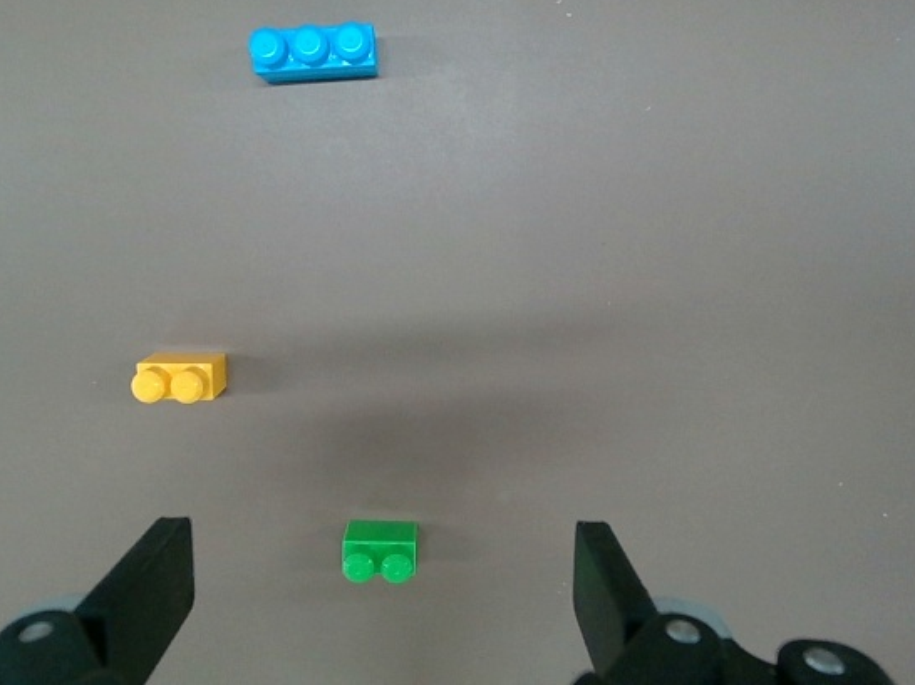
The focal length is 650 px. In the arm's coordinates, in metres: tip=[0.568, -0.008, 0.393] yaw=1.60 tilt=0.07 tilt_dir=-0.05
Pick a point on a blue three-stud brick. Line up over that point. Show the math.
Blue three-stud brick: at (305, 52)
Where the gripper would land: (418, 288)
Offset right in the picture ≈ -0.081 m
Offset up in the picture ≈ 0.188 m
Picture right, in the arm's axes = (cos(yaw), sin(yaw)) = (cos(1.60), sin(1.60)) = (-0.029, 1.000)
Picture up, in the arm's axes = (-sin(yaw), cos(yaw)) = (-1.000, -0.029)
Move = offset right × picture right + offset up × picture up = -0.081 × (-0.029, 1.000) + 0.188 × (-1.000, -0.029) = (-0.186, -0.086) m
Goal = tip + move = (0.568, -0.008) + (-0.186, -0.086) = (0.382, -0.094) m
Length of the move = √((-0.186)² + (-0.086)²) = 0.205 m
Already lined up (within 0.02 m)? 0.205 ≥ 0.02, so no
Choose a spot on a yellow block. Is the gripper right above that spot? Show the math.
Yellow block: at (166, 375)
Where the gripper would land: (418, 288)
Offset right in the picture ≈ -0.206 m
Offset up in the picture ≈ -0.061 m
Picture right, in the arm's axes = (cos(yaw), sin(yaw)) = (cos(1.60), sin(1.60)) = (-0.029, 1.000)
Picture up, in the arm's axes = (-sin(yaw), cos(yaw)) = (-1.000, -0.029)
Move = offset right × picture right + offset up × picture up = -0.206 × (-0.029, 1.000) + (-0.061) × (-1.000, -0.029) = (0.067, -0.204) m
Goal = tip + move = (0.568, -0.008) + (0.067, -0.204) = (0.635, -0.212) m
Length of the move = √(0.067² + (-0.204)²) = 0.215 m
Lined up (within 0.02 m)? 0.215 ≥ 0.02, so no
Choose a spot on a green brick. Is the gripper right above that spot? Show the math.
Green brick: at (379, 546)
Where the gripper would land: (418, 288)
Offset right in the picture ≈ -0.037 m
Offset up in the picture ≈ -0.216 m
Picture right, in the arm's axes = (cos(yaw), sin(yaw)) = (cos(1.60), sin(1.60)) = (-0.029, 1.000)
Picture up, in the arm's axes = (-sin(yaw), cos(yaw)) = (-1.000, -0.029)
Move = offset right × picture right + offset up × picture up = -0.037 × (-0.029, 1.000) + (-0.216) × (-1.000, -0.029) = (0.217, -0.031) m
Goal = tip + move = (0.568, -0.008) + (0.217, -0.031) = (0.785, -0.039) m
Length of the move = √(0.217² + (-0.031)²) = 0.219 m
Lined up (within 0.02 m)? 0.219 ≥ 0.02, so no
